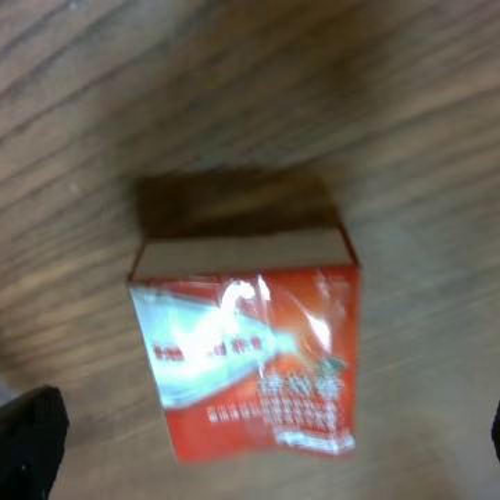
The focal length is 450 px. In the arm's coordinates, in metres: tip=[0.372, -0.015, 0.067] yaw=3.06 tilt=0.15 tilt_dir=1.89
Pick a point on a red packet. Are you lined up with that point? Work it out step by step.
Red packet: pixel (245, 300)
Going straight down, the gripper lands at: (264, 280)
Gap right in the image ≈ -0.006 m
Gap up in the image ≈ -0.007 m
Image right, in the arm's axes = (cos(yaw), sin(yaw)) = (cos(3.06), sin(3.06)) = (-0.997, 0.082)
Image up, in the arm's axes = (-sin(yaw), cos(yaw)) = (-0.082, -0.997)
Move = gap right × image right + gap up × image up = -0.006 × (-0.997, 0.082) + (-0.007) × (-0.082, -0.997) = (0.007, 0.006) m
Goal = tip + move = (0.372, -0.015) + (0.007, 0.006) = (0.379, -0.009) m
Distance to move = √(0.007² + 0.006²) = 0.009 m
Lined up (within 0.02 m)? 0.009 < 0.02, so yes
